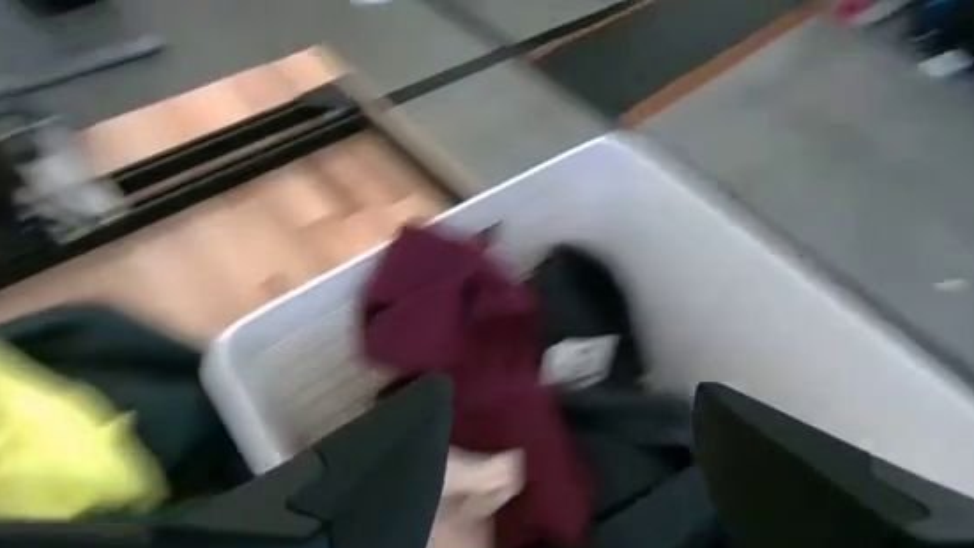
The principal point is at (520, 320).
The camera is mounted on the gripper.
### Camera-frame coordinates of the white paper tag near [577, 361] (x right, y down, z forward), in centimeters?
(3.8, 2.5, 35.7)

